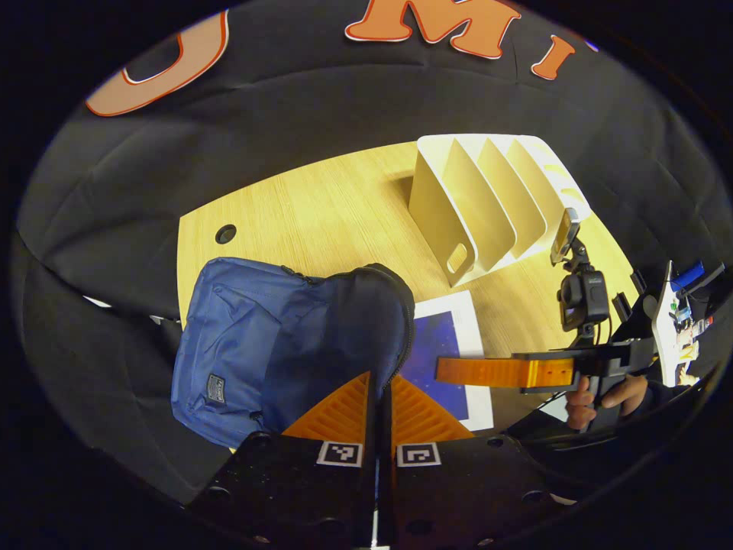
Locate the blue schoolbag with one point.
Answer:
(253,344)

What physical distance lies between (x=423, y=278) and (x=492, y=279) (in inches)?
5.21

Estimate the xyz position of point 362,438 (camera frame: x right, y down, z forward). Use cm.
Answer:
(-0.2, 7.1, 7.5)

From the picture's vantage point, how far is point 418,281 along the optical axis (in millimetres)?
385

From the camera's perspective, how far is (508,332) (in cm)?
34.8

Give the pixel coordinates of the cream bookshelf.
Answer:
(490, 195)

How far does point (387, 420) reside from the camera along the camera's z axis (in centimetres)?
8.8

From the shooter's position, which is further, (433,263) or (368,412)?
(433,263)

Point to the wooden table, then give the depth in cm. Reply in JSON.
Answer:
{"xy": [329, 214], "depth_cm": 44.0}

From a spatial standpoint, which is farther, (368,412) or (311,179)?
(311,179)

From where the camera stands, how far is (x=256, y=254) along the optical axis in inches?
15.89

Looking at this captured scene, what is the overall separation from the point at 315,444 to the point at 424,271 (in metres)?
0.356

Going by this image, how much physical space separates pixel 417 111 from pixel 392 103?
0.205ft

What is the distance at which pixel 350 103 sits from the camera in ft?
1.237

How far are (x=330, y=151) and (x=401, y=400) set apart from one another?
593mm

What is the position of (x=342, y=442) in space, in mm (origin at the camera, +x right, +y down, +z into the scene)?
(-10, 71, 71)

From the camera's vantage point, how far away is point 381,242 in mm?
416

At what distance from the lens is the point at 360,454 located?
5.9 centimetres

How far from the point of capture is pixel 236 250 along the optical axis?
0.409 meters

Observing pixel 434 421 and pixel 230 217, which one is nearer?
pixel 434 421

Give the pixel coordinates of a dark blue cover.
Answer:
[447,336]
